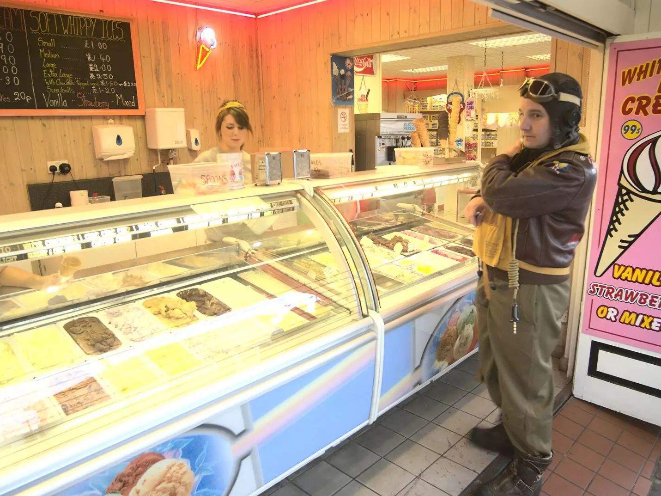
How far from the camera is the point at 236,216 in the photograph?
2.49 meters

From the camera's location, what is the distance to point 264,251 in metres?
3.14

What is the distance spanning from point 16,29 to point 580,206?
5500 millimetres

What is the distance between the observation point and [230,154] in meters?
2.74

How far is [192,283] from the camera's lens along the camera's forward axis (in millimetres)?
2841

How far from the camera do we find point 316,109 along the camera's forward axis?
6627 millimetres

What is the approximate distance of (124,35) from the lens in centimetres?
566

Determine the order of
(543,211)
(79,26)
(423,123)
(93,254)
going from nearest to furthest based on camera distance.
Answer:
(543,211)
(93,254)
(423,123)
(79,26)

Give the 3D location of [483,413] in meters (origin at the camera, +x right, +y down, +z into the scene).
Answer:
(1.10, 1.19, 3.44)

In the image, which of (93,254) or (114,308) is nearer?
(114,308)

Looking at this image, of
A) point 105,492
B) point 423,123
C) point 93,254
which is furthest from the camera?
point 423,123

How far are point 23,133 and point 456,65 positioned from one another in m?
10.1

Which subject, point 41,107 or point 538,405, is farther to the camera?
point 41,107

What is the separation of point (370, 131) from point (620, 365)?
15.0ft

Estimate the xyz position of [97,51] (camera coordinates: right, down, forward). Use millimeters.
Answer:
(-2622, -2218, 5492)

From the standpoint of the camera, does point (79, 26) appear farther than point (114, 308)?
Yes

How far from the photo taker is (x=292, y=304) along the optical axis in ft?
8.74

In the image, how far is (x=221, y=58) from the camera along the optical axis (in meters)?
6.74

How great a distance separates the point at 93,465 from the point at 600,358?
3298mm

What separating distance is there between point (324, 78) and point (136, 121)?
2.46 metres

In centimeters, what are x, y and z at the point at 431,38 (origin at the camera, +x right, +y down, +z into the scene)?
(110, -228, 522)

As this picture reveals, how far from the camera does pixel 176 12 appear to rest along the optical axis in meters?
6.14

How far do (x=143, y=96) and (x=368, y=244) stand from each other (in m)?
3.91
